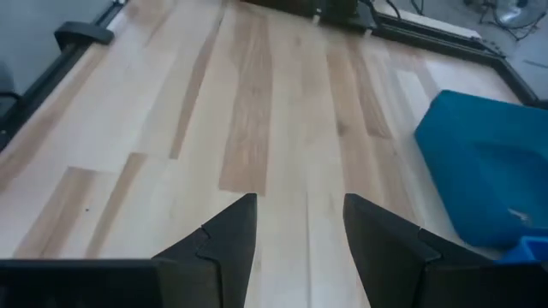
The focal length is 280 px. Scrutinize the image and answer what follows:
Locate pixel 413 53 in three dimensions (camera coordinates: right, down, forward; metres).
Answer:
(0.280, -0.208, 0.556)

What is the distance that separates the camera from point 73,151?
0.254 meters

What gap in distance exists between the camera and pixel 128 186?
0.808 ft

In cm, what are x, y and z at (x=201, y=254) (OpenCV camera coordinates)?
(-1.6, 2.1, 6.0)

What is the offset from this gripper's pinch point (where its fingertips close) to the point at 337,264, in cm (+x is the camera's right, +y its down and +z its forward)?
(4.6, 7.9, 13.9)

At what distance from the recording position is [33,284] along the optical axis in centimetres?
3.6

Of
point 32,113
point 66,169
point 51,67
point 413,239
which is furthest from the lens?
point 51,67

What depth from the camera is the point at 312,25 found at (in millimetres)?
526

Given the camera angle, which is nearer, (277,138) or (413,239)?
(413,239)

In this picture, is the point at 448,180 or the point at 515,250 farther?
the point at 448,180

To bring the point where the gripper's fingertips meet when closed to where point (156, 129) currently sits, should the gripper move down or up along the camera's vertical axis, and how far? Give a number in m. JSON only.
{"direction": "up", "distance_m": 0.047}

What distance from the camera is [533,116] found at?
390 millimetres

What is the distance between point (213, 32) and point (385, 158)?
1.042ft

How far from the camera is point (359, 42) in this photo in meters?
0.529

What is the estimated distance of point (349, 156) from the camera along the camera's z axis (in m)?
0.336

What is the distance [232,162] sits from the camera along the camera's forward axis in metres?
0.289

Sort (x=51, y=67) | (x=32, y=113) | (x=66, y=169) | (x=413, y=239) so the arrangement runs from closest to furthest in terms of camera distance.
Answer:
(x=413, y=239), (x=66, y=169), (x=32, y=113), (x=51, y=67)

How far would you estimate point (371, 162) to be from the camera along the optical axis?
1.107 feet

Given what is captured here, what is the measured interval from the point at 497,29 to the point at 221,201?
4320mm

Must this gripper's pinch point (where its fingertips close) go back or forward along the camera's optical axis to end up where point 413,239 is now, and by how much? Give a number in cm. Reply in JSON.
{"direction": "back", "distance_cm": 4.1}

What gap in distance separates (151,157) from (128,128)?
0.045 meters

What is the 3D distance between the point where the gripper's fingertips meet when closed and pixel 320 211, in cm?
17.6

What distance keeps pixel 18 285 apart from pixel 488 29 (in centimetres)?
436.5

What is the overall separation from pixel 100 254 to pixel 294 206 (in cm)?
16.8

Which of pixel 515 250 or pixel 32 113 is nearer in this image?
pixel 515 250

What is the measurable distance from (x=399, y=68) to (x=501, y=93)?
22.4cm

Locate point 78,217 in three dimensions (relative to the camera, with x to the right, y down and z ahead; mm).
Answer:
(-158, 49, 220)
